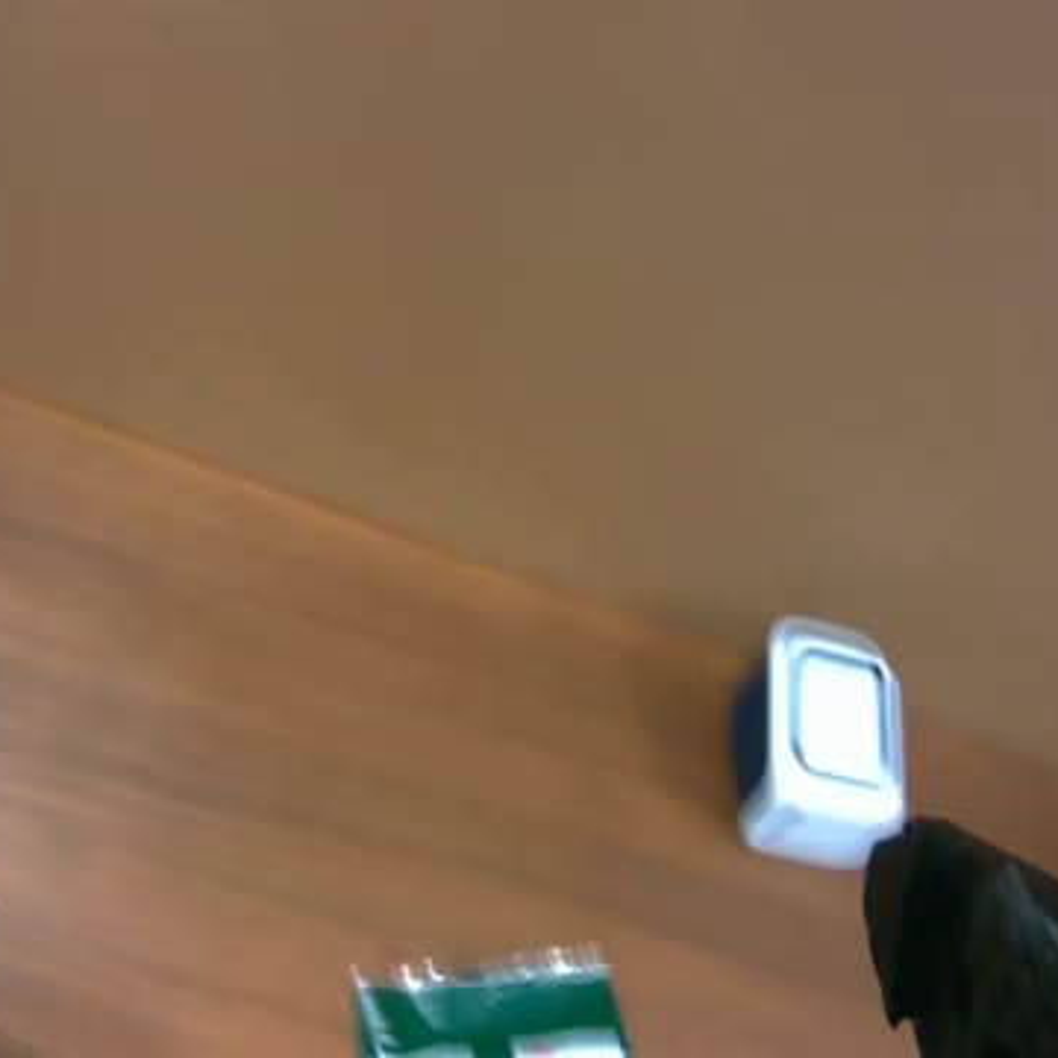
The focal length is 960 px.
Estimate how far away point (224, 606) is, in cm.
61.2
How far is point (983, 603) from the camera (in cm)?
63.3
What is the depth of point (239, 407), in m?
0.645
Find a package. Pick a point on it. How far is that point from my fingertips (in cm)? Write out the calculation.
Where the fingertips would meet: pixel (423, 870), depth ~ 9.5 cm
Package: pixel (527, 1003), depth ~ 49.6 cm
Forward = object depth - fingertip depth = 49.6 - 9.5 = 40.1 cm
Right of the fingertips ~ 5.0 cm
Down from the fingertips ~ 21.2 cm
Straight-line distance = sqrt(forward**2 + right**2 + down**2) = sqrt(40.1**2 + 5.0**2 + 21.2**2) = 45.6 cm
